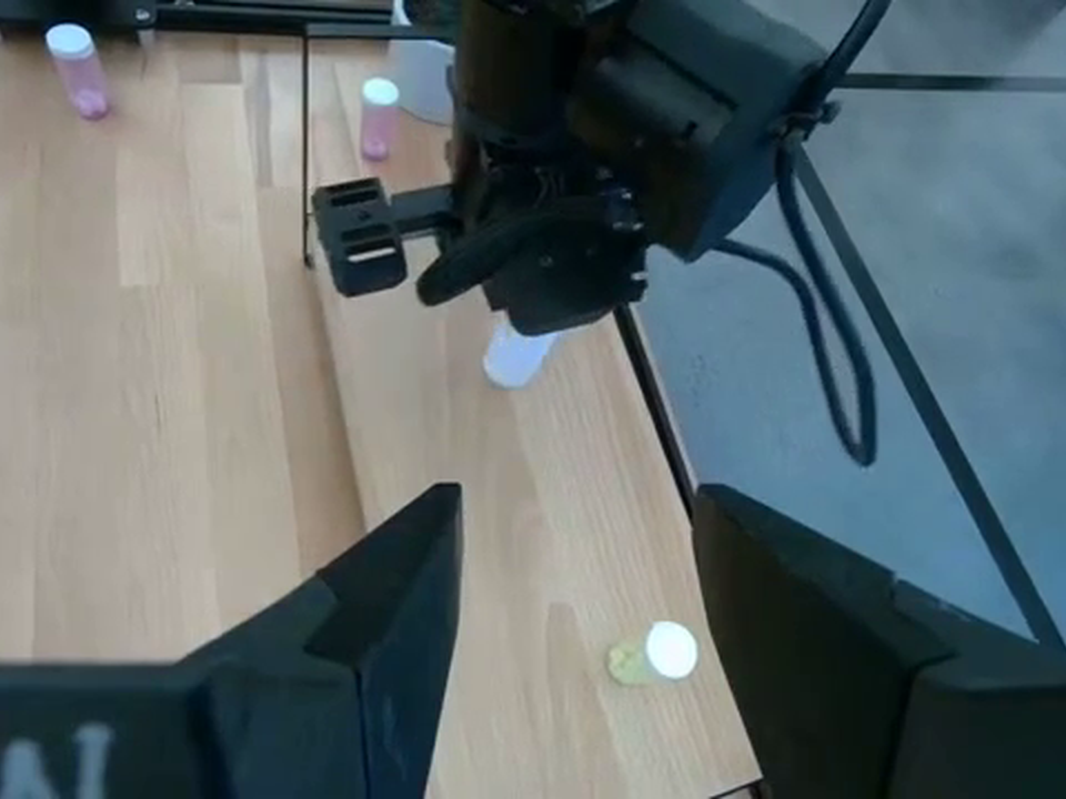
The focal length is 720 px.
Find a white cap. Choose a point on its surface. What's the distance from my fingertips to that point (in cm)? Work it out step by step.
Where the fingertips would meet: at (571, 511), depth ≈ 10.9 cm
White cap: at (671, 646), depth ≈ 34.9 cm
Forward = object depth − fingertip depth = 34.9 − 10.9 = 24.0 cm
Right of the fingertips ≈ 7.3 cm
Down from the fingertips ≈ 10.7 cm
Distance = √(forward² + right² + down²) = √(24.0² + 7.3² + 10.7²) = 27.3 cm
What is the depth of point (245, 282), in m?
0.504
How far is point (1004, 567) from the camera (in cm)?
164.5
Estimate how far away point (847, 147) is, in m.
2.198
